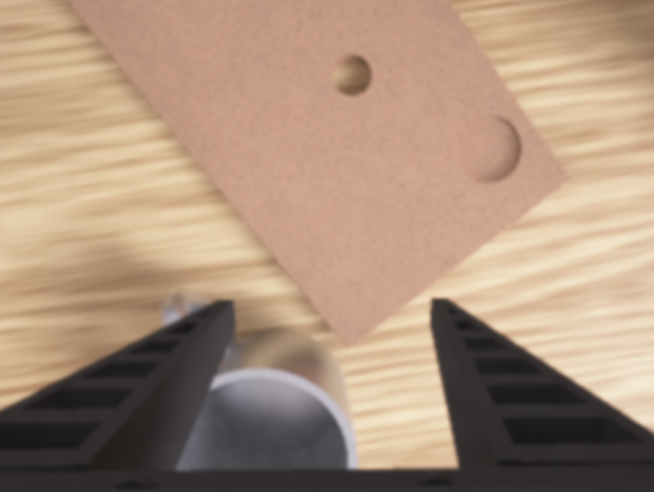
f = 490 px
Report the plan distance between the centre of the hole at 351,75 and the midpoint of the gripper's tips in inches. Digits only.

3

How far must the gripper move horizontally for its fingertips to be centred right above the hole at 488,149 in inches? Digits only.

3

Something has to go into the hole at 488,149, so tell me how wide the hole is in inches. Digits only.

1

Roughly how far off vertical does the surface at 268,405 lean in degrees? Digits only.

90

